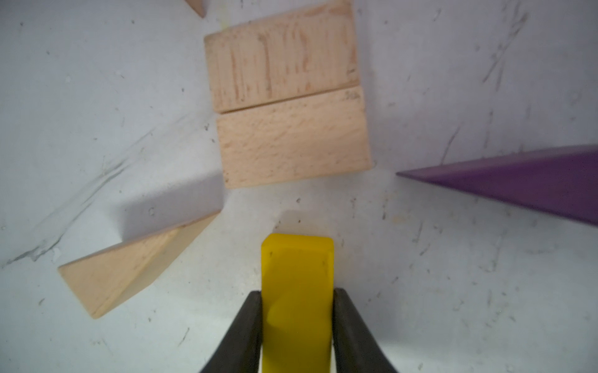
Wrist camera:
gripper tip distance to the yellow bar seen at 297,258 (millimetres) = 25
